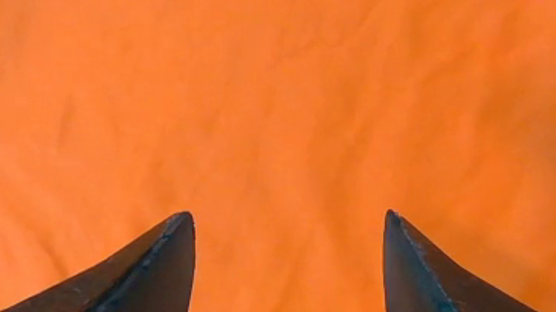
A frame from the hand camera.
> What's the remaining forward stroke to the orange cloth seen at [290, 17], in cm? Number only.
13
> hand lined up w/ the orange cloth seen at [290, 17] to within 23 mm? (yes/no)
no
